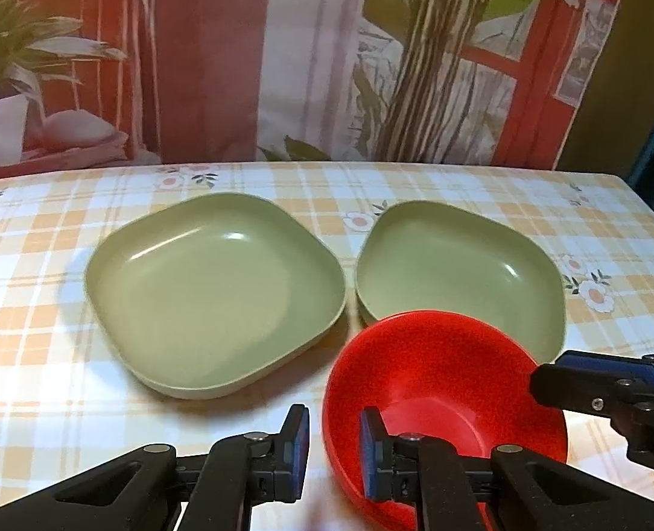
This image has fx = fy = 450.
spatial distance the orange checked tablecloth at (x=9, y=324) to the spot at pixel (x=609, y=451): 38.8 cm
